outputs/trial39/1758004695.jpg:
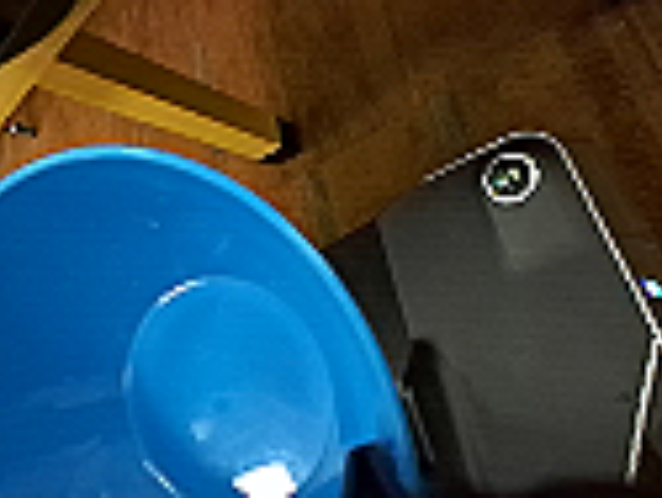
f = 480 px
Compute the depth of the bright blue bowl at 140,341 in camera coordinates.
Around 7.5 inches.
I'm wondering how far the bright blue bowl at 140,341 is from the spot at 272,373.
Around 2.4 inches.
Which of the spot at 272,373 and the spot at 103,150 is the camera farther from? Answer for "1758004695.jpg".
The spot at 272,373.
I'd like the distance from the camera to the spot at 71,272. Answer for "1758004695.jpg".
Around 6.8 inches.
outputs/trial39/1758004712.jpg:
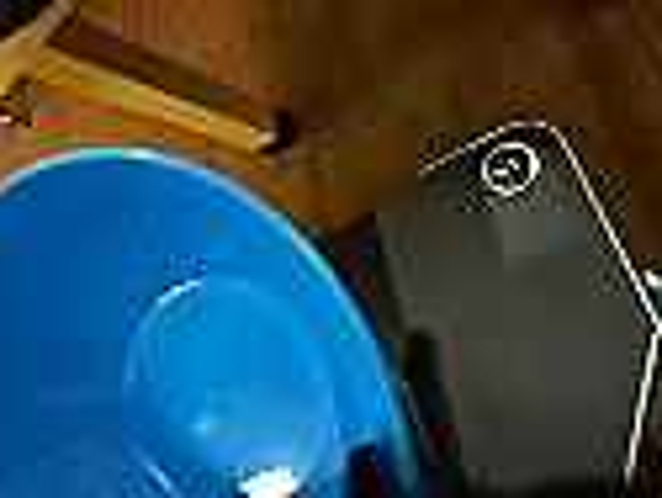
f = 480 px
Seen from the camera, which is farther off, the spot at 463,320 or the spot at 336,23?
The spot at 336,23.
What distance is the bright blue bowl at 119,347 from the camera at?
Around 7.5 inches.
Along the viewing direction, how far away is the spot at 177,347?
Around 7.3 inches.
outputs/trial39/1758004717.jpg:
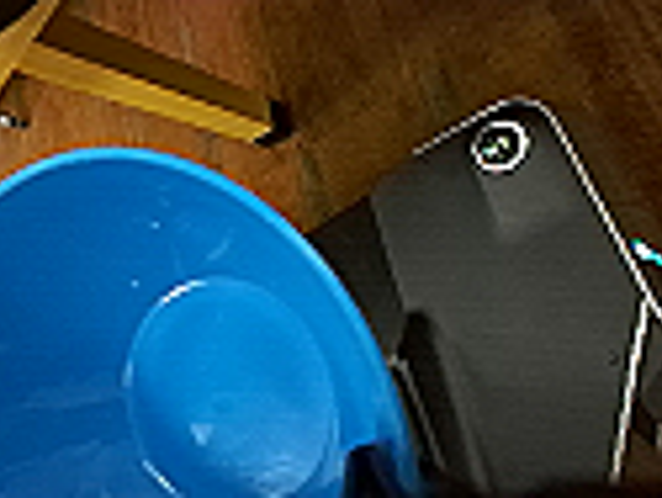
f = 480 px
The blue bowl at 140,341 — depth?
Around 7.6 inches.
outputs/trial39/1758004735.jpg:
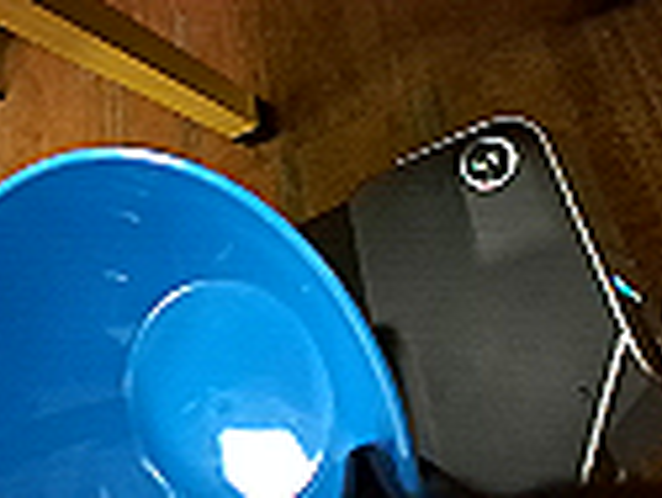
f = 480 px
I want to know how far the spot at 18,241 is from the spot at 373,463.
Around 5.5 inches.
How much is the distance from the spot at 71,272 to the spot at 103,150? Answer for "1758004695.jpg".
Around 2.3 inches.
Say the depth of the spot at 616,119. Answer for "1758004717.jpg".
Around 27.8 inches.
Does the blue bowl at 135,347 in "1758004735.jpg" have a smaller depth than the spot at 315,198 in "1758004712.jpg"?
Yes.
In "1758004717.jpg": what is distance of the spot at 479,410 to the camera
Around 19.3 inches.
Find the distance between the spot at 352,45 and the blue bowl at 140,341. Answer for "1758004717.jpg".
Around 36.6 inches.
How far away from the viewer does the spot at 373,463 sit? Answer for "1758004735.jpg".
Around 4.2 inches.
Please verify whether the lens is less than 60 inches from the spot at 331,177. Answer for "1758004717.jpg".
Yes.
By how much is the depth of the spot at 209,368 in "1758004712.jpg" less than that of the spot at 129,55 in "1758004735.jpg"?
22.1 inches.
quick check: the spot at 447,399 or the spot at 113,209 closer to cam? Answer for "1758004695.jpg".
The spot at 113,209.
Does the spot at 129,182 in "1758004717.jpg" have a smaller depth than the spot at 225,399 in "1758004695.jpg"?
Yes.
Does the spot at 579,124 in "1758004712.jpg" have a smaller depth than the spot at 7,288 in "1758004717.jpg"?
No.
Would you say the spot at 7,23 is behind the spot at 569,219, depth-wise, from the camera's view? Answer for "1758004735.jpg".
Yes.
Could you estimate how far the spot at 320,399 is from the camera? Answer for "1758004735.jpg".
Around 6.4 inches.
